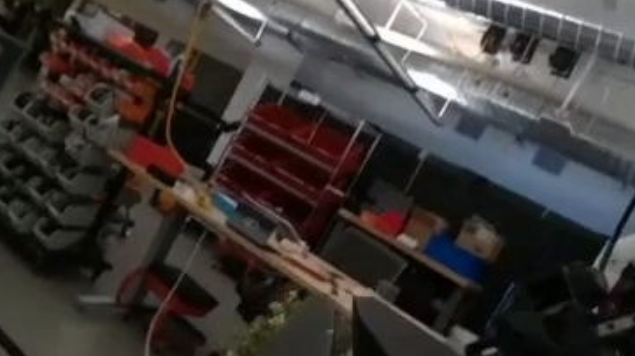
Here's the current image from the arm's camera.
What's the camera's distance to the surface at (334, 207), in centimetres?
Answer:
It's roughly 522.5 centimetres from the lens.
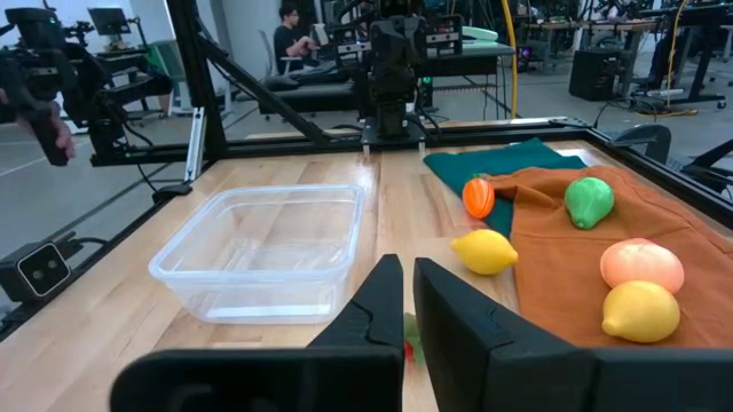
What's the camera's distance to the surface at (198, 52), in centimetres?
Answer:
It's roughly 67.0 centimetres from the lens.
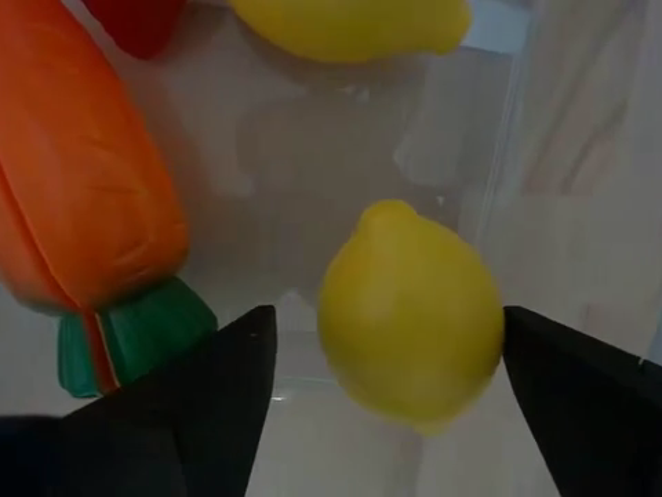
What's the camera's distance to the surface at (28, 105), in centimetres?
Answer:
It's roughly 8.3 centimetres from the lens.
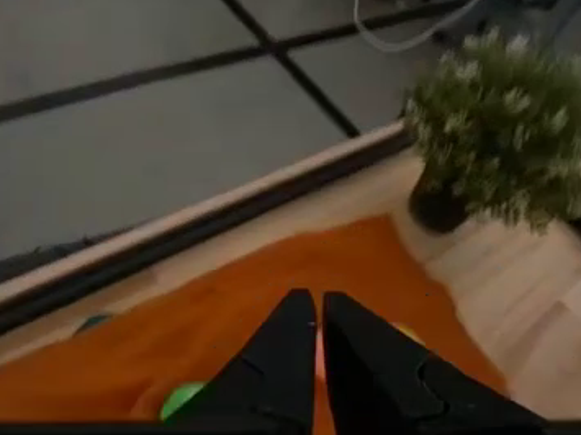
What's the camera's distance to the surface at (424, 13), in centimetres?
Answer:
It's roughly 282.2 centimetres from the lens.
